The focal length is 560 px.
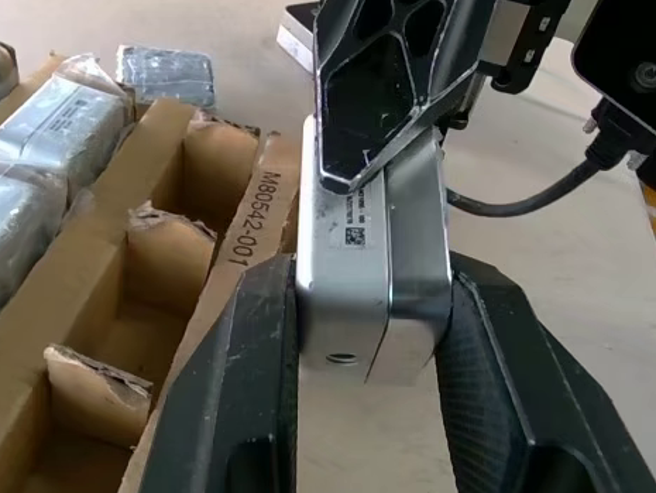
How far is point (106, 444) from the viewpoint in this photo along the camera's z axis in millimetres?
147

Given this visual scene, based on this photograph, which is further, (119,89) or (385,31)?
(119,89)

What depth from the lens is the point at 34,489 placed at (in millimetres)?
137

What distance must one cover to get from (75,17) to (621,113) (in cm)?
24.9

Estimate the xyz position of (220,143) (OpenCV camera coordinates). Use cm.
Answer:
(-3.6, -3.5, 18.7)

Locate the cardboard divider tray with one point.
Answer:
(179,204)

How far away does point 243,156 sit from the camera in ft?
0.619

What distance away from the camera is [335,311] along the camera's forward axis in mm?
83

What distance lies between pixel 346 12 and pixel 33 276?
0.336ft

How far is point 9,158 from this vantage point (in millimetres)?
148

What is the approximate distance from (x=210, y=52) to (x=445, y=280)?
0.768 ft

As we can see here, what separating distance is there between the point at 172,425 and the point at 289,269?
3.5 centimetres

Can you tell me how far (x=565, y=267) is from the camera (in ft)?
0.828

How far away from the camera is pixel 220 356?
6.8 cm

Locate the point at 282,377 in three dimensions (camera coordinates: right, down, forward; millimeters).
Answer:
(-5, 15, 65)

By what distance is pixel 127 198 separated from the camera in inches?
6.57

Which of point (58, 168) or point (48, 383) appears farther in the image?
point (58, 168)

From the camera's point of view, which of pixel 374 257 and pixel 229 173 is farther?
pixel 229 173
